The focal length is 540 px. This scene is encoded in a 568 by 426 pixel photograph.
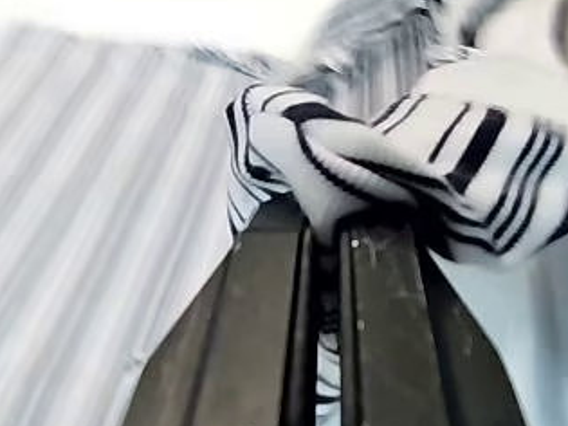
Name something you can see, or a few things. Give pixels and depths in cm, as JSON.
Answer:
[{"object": "T-shirt", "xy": [431, 147], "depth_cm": 7.8}]

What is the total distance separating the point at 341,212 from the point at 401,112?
20 mm

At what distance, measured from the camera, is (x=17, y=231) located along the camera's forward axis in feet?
1.027

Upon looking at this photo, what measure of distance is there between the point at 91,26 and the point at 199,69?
10.9cm

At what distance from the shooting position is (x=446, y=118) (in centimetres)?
8.0

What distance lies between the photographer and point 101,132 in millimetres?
356

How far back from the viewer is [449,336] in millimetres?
61

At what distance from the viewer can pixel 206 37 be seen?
1.354 feet

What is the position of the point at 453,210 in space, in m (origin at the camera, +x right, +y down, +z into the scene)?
(0.024, 0.000, 0.075)

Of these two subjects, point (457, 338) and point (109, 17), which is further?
point (109, 17)

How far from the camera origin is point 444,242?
77 mm

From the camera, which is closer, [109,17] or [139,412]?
[139,412]

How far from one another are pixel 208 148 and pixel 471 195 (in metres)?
0.276

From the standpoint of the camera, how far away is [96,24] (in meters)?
0.436

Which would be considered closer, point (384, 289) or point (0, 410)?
point (384, 289)

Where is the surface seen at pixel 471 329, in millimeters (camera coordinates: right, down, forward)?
(21, 13, 61)

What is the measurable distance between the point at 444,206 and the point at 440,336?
0.070ft

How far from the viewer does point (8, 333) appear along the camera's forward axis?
0.907 feet
